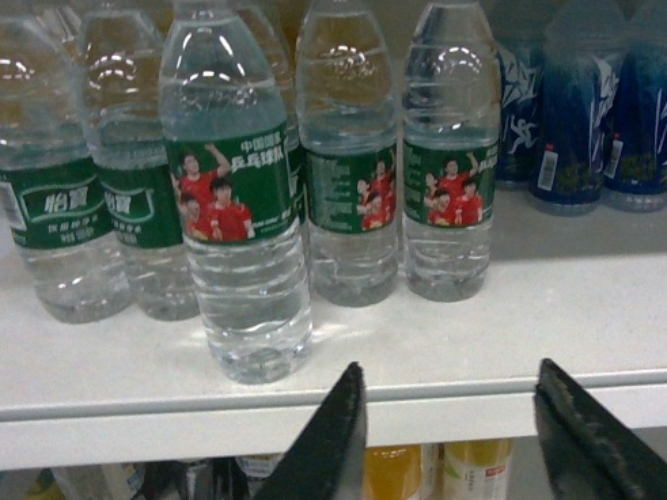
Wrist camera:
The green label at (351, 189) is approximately 2 inches in width.
